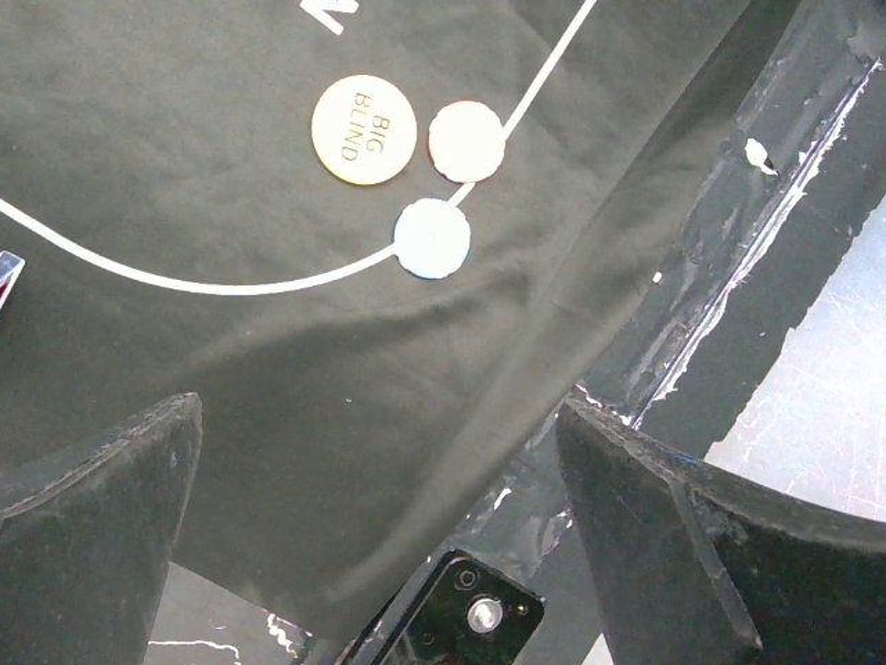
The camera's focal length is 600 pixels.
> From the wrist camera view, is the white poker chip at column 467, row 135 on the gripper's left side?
No.
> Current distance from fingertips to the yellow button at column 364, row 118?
18.4 cm.
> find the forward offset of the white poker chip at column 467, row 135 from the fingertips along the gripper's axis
18.7 cm.
